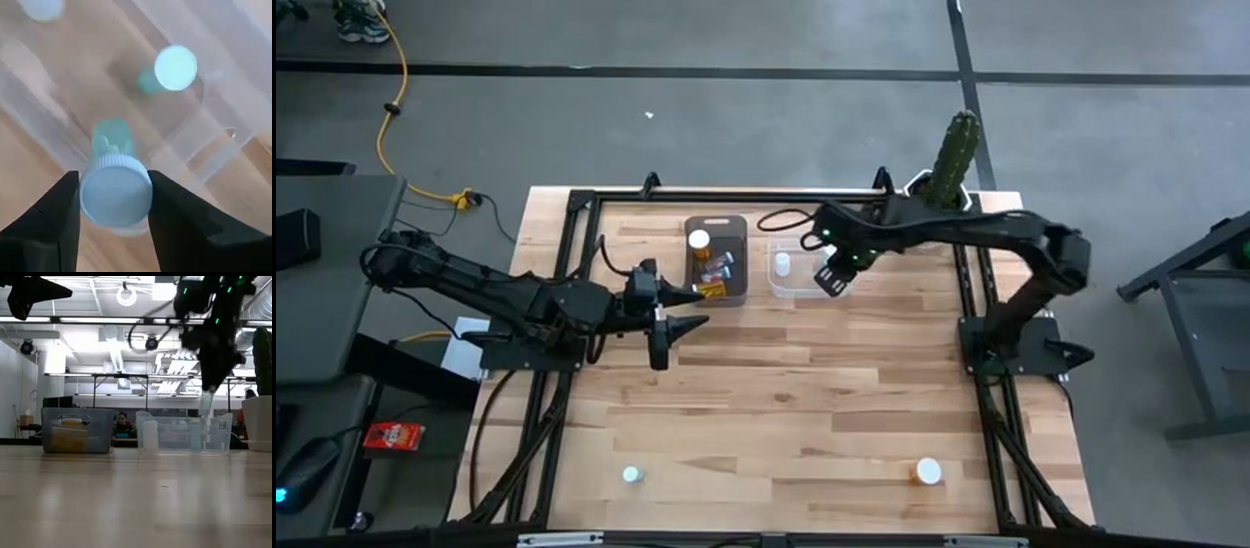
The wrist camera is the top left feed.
camera depth of the white cap located at column 113, row 194 (m): 0.091
3D dist point column 215, row 177 to the white cap located at column 113, row 194 (m): 0.182
more remote of point column 157, row 26 and point column 165, row 183: point column 157, row 26
dist point column 6, row 100 to point column 59, row 120 (m): 0.048
real distance point column 157, row 26 to point column 94, row 14 (m): 0.054
